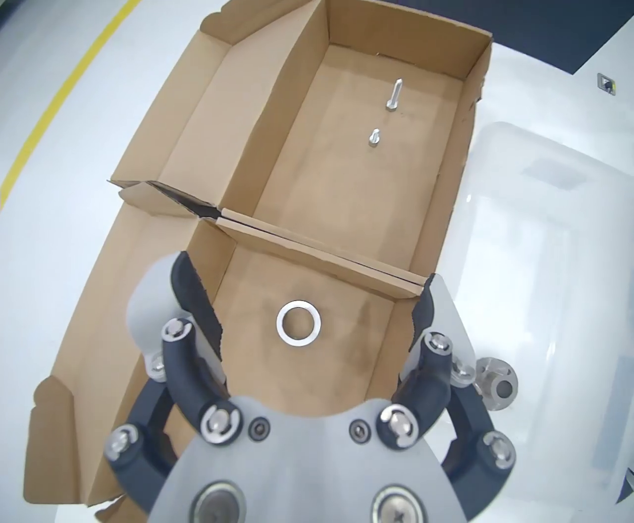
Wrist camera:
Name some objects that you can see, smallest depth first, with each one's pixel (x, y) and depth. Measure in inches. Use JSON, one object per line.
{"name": "round metal flange", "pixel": [219, 502], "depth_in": 1.9}
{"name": "silver metal bolt", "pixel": [395, 503], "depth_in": 1.9}
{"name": "silver metal bolt", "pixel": [399, 424], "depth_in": 2.2}
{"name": "silver metal bolt", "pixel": [219, 422], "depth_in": 2.3}
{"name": "silver metal bolt", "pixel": [500, 446], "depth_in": 2.4}
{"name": "silver metal bolt", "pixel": [120, 440], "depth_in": 2.4}
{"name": "silver metal bolt", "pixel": [175, 328], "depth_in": 3.0}
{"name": "round metal flange", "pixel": [496, 381], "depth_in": 9.2}
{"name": "silver metal bolt", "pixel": [374, 137], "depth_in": 11.6}
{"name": "silver metal bolt", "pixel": [392, 104], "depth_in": 12.0}
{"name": "cardboard box", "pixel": [307, 159], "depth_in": 12.1}

